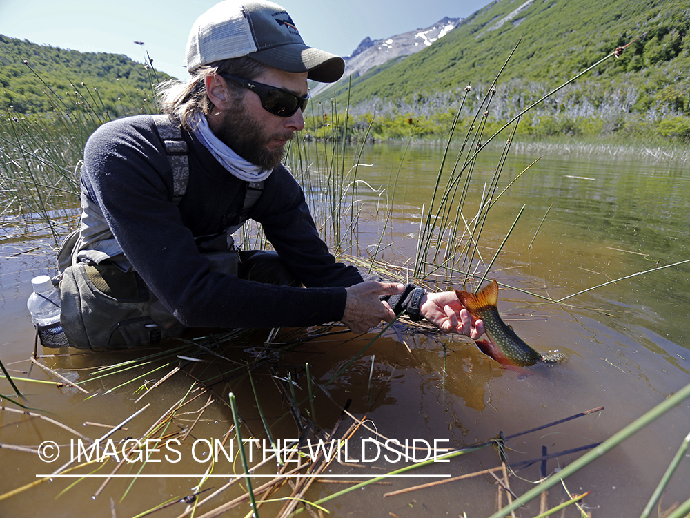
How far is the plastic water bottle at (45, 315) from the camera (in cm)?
70.5
